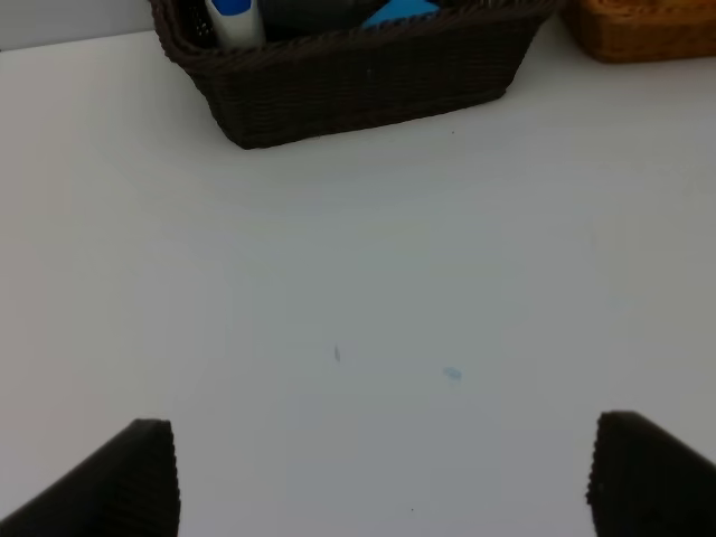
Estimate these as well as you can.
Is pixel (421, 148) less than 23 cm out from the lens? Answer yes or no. No.
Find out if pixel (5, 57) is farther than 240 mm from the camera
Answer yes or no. Yes.
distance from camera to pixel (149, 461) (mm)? 108 mm.
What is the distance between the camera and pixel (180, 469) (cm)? 37.2 cm.
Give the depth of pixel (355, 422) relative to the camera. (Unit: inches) 15.4 in.
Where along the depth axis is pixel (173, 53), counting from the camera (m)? 0.435 m.
